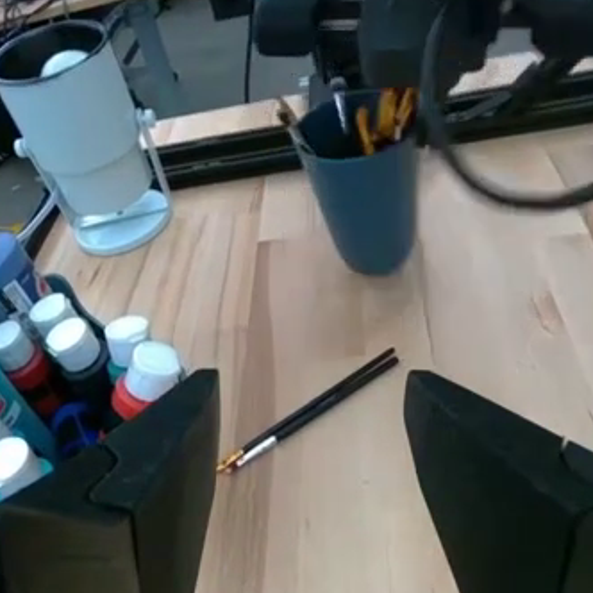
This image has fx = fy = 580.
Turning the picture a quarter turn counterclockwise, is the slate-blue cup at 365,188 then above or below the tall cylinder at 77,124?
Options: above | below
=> above
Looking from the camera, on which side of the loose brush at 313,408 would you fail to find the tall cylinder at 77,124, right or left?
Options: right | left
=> right
